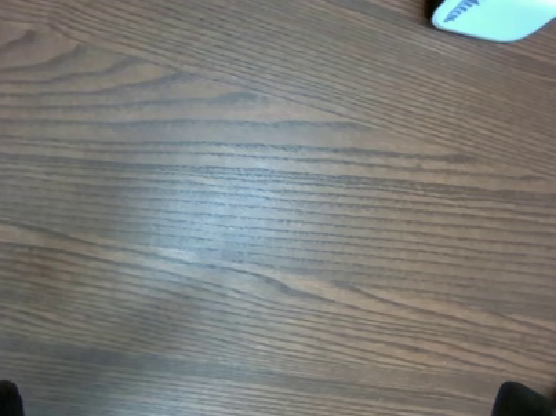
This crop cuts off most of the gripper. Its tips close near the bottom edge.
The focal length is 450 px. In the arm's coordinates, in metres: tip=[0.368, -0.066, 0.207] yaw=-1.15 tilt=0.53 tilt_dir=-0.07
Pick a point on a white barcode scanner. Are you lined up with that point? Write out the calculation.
White barcode scanner: at (502, 21)
Where the gripper would land: (163, 299)
Error right in the image ≈ 0.243 m
Error up in the image ≈ 0.205 m
Image right, in the arm's axes = (cos(yaw), sin(yaw)) = (cos(-1.15), sin(-1.15)) = (0.408, -0.913)
Image up, in the arm's axes = (-sin(yaw), cos(yaw)) = (0.913, 0.408)
Move = error right × image right + error up × image up = 0.243 × (0.408, -0.913) + 0.205 × (0.913, 0.408) = (0.286, -0.138) m
New position = tip + move = (0.368, -0.066) + (0.286, -0.138) = (0.654, -0.204) m
Length of the move = √(0.286² + (-0.138)²) = 0.318 m
Lined up (within 0.02 m)? 0.318 ≥ 0.02, so no
